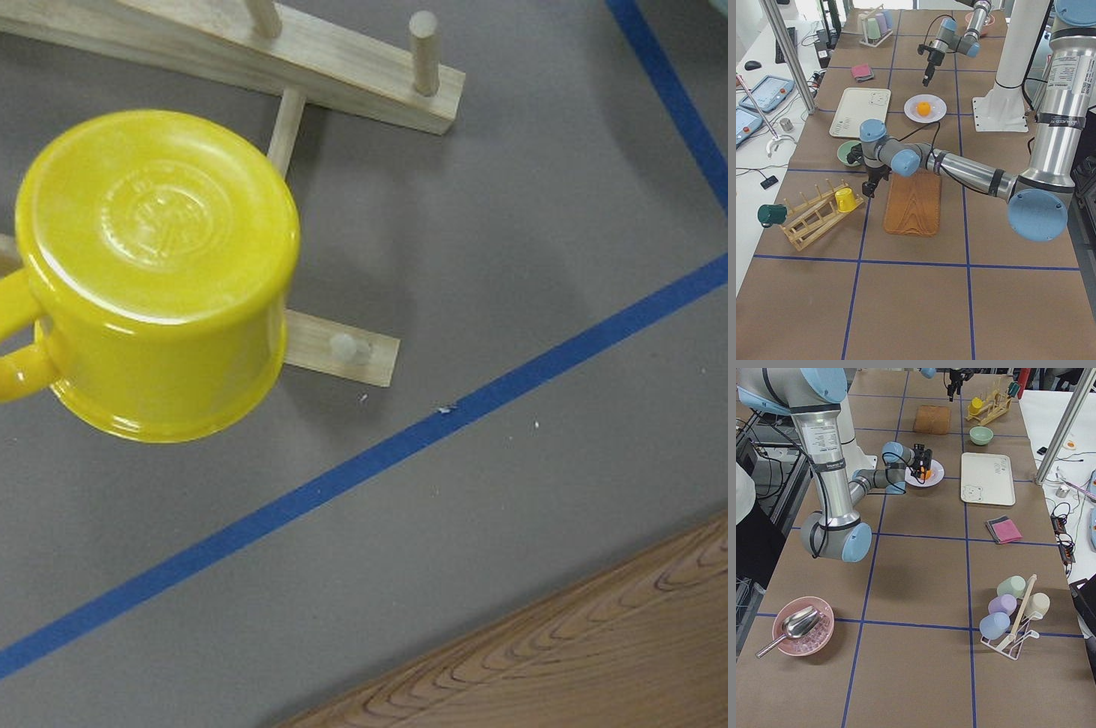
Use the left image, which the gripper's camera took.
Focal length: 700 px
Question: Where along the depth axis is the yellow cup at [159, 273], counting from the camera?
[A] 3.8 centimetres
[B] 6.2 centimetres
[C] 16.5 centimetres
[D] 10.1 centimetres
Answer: C

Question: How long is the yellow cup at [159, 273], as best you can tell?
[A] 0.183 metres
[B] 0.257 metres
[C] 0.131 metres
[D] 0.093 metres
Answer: D

